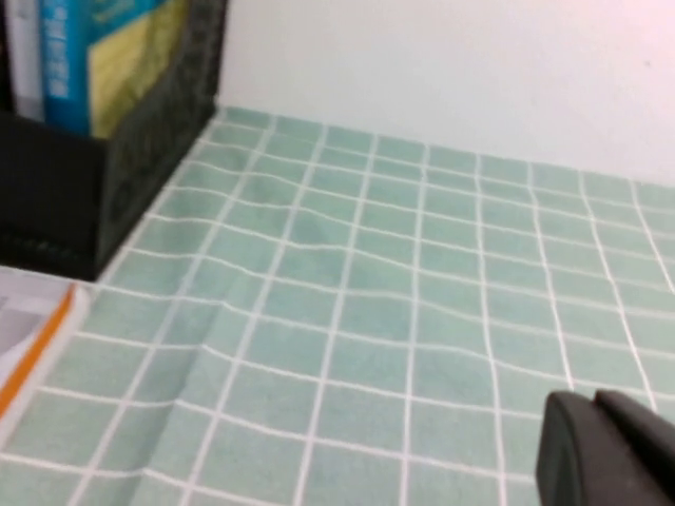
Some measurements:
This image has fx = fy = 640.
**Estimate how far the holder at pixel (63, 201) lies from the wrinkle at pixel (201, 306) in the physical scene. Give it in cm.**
It's about 9.6 cm.

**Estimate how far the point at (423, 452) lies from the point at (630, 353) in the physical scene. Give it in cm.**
It's about 17.3 cm.

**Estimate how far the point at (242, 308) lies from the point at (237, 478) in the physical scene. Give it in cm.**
It's about 11.5 cm.

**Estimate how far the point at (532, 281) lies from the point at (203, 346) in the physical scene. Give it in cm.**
It's about 23.9 cm.

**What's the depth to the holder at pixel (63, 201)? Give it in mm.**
Its depth is about 348 mm.

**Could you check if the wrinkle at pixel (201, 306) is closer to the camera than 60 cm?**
Yep.

